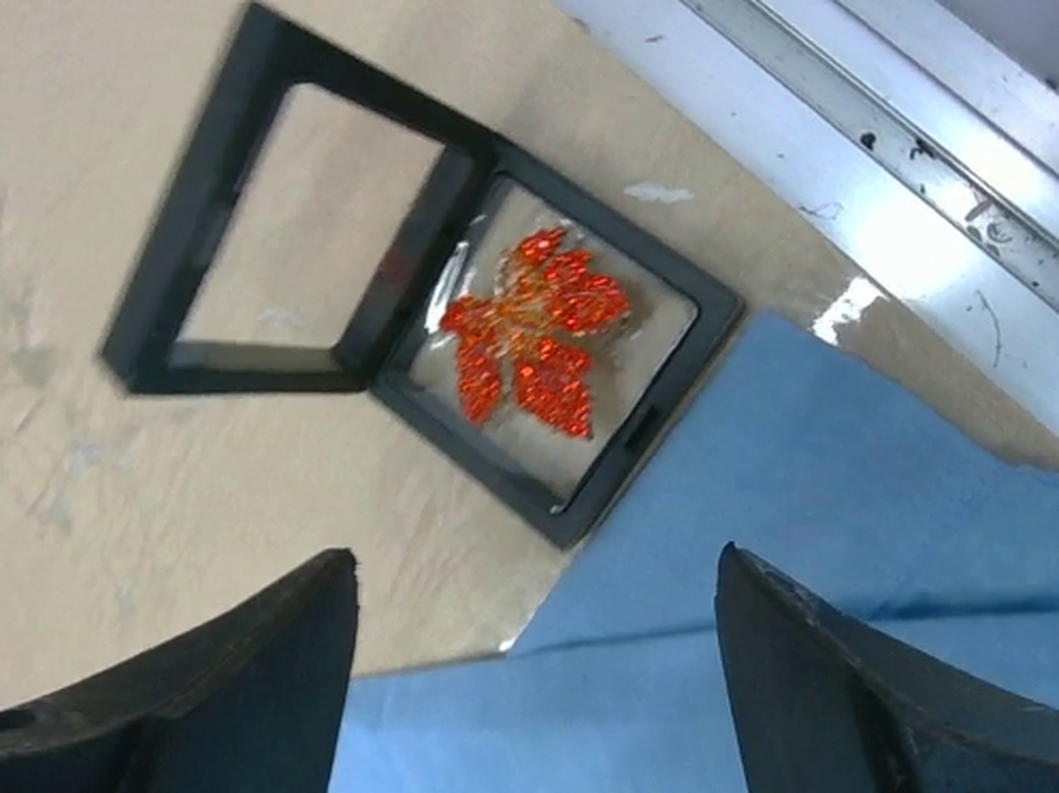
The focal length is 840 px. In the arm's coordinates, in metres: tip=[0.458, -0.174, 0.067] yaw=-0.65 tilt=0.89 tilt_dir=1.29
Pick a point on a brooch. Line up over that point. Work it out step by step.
Brooch: pixel (523, 329)
Going straight down, the gripper lands at: (621, 534)
Error right in the image ≈ -0.019 m
Error up in the image ≈ 0.046 m
Image right, in the arm's axes = (cos(yaw), sin(yaw)) = (cos(-0.65), sin(-0.65)) = (0.796, -0.605)
Image up, in the arm's axes = (-sin(yaw), cos(yaw)) = (0.605, 0.796)
Move = error right · image right + error up · image up = -0.019 · (0.796, -0.605) + 0.046 · (0.605, 0.796) = (0.013, 0.048) m
Target = tip + move = (0.458, -0.174) + (0.013, 0.048) = (0.471, -0.126) m
Distance to move = √(0.013² + 0.048²) = 0.050 m
Lined up before the move (within 0.02 m)? 0.050 ≥ 0.02, so no
